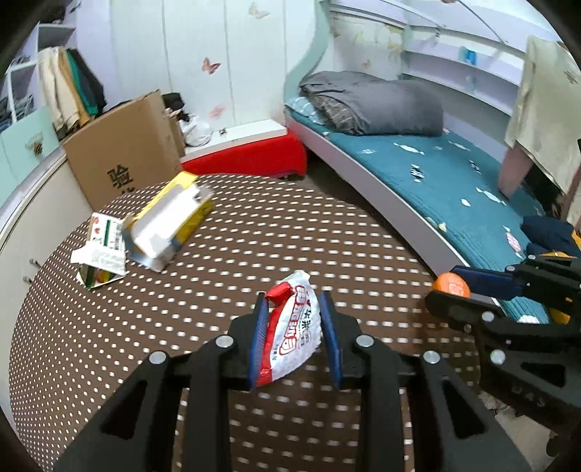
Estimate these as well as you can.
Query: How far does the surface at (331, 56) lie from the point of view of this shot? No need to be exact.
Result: Maybe 122 cm.
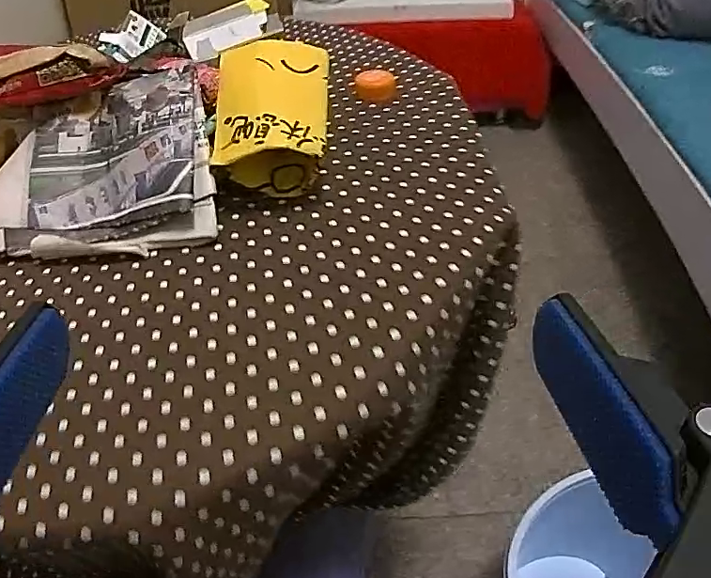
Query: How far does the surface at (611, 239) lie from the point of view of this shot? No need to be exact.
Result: Maybe 130 cm.
